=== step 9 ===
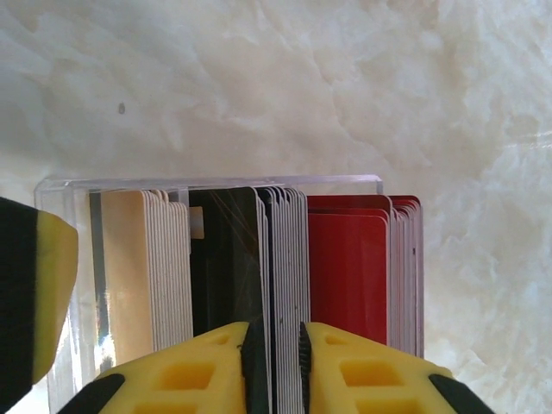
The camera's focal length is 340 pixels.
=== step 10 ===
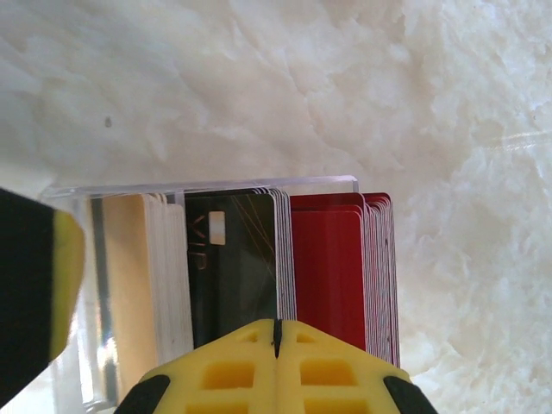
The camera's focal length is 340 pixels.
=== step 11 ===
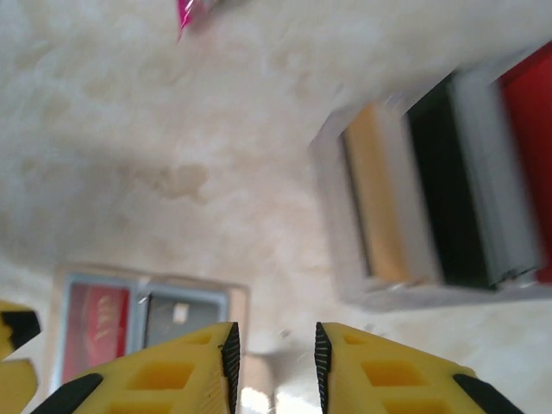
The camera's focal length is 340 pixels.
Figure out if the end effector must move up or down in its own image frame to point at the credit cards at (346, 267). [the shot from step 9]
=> up
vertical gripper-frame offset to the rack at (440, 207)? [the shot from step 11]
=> 10 millimetres up
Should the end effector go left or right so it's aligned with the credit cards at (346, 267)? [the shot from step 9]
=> right
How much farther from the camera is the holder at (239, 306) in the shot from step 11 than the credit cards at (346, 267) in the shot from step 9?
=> 125 millimetres
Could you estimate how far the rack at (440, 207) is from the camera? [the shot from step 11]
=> 147 millimetres
